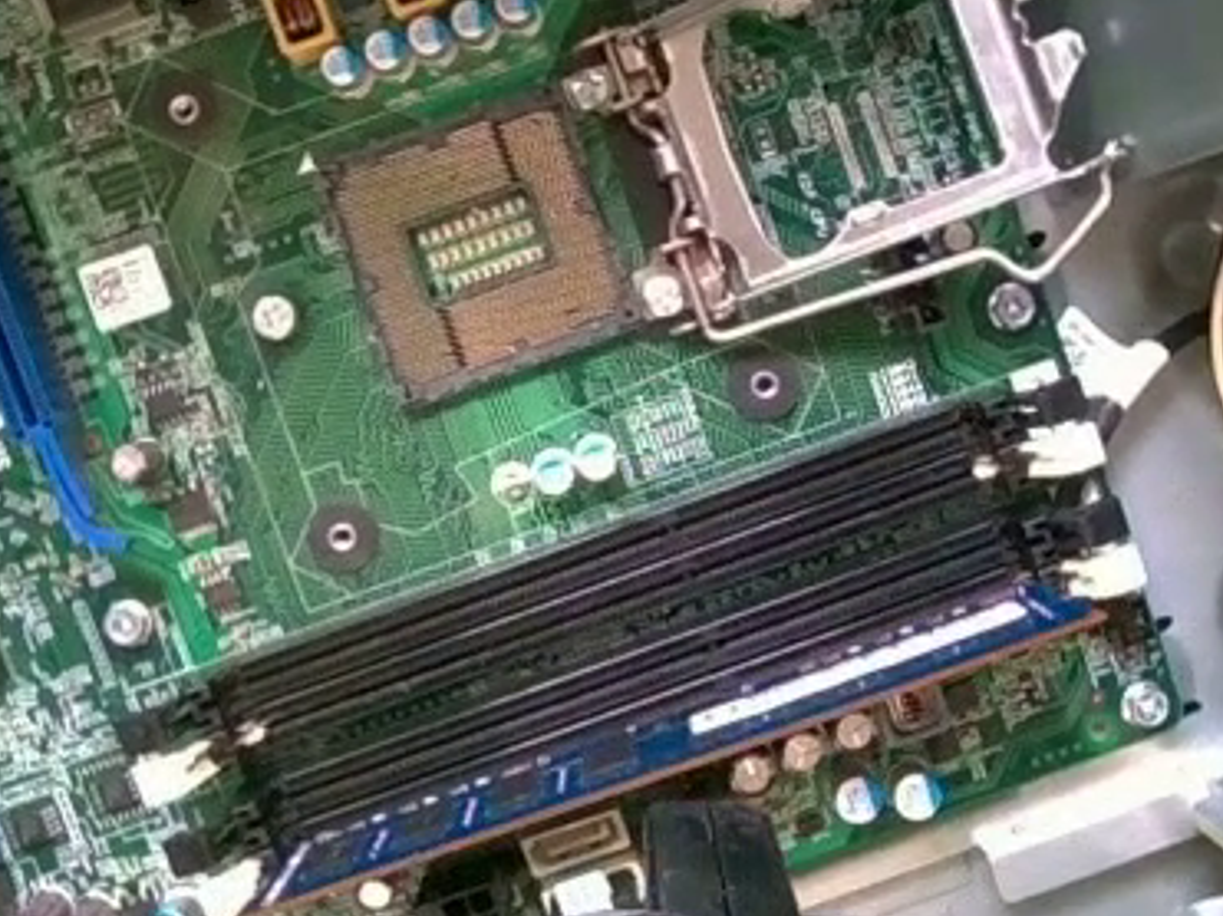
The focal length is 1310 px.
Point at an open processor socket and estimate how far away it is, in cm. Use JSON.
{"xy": [469, 248], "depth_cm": 21.4}
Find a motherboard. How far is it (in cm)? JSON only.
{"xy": [222, 364], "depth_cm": 21.5}
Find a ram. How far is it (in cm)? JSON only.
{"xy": [680, 729], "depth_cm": 20.0}
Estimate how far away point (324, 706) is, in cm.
21.4
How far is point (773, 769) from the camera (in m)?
0.21
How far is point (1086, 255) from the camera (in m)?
0.23
